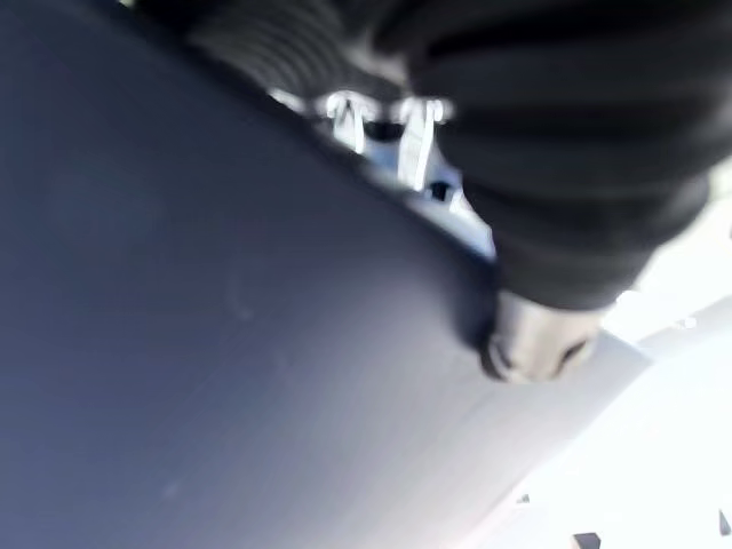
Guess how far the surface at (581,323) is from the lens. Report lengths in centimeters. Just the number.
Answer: 8.8
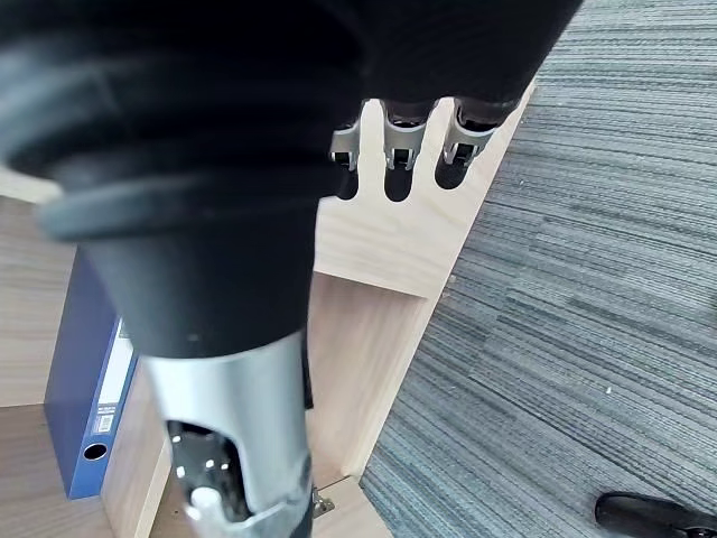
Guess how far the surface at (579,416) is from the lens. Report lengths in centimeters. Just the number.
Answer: 52.9
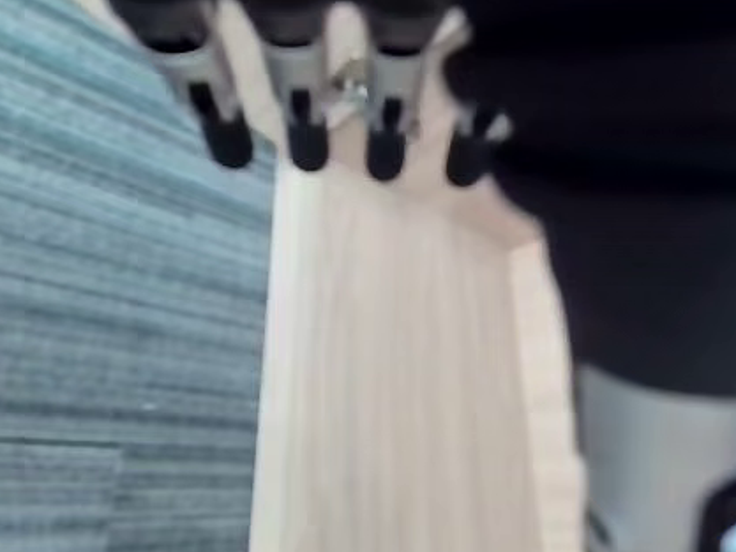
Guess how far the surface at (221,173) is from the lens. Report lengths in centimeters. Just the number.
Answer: 57.1
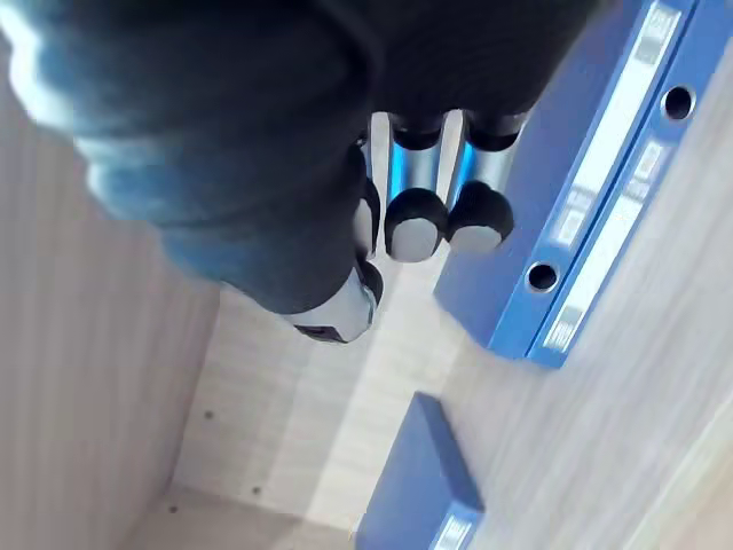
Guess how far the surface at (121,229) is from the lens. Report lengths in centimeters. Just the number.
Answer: 23.4
